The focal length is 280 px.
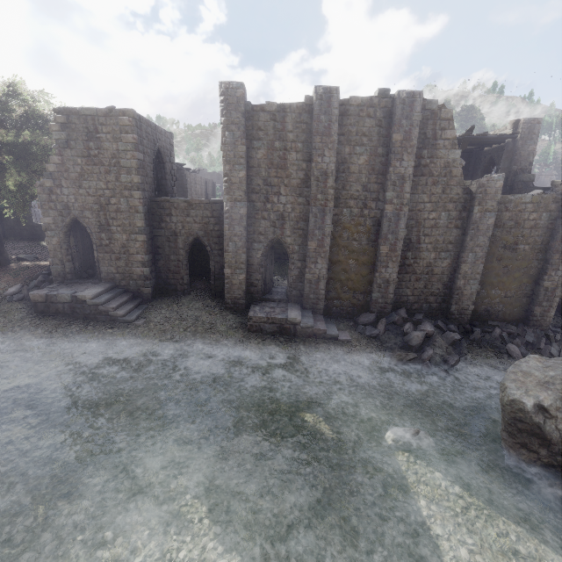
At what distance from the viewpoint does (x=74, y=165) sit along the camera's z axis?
51.9ft

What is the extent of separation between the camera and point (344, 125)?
15250 mm

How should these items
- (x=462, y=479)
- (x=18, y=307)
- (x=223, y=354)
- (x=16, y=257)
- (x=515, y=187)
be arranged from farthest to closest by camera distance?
(x=16, y=257) → (x=515, y=187) → (x=18, y=307) → (x=223, y=354) → (x=462, y=479)

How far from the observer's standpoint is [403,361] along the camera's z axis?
15.0 metres

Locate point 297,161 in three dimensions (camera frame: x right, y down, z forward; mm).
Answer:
(916, -6758, 15844)

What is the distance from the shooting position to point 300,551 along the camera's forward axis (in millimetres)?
7152

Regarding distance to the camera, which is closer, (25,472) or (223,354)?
(25,472)

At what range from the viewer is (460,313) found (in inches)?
696

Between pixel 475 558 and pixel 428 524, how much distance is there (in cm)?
115

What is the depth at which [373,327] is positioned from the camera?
17.0 meters

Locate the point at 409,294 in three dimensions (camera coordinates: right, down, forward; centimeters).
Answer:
(816, 86, 1783)

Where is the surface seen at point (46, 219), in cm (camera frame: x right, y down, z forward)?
(-1387, -360, 1659)

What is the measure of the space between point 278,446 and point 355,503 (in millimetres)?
2893

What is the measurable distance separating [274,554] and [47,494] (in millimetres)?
6510

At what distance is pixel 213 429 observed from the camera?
34.2ft

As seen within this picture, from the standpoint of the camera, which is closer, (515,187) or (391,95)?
(391,95)

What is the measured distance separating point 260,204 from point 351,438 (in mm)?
12664

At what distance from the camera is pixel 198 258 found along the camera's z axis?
2167cm

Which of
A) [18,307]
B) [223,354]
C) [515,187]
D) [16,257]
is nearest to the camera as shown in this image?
[223,354]

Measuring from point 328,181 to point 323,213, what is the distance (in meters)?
1.78

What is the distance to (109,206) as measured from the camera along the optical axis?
53.9ft

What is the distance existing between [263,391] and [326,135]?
1334cm

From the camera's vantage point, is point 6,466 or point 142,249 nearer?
point 6,466
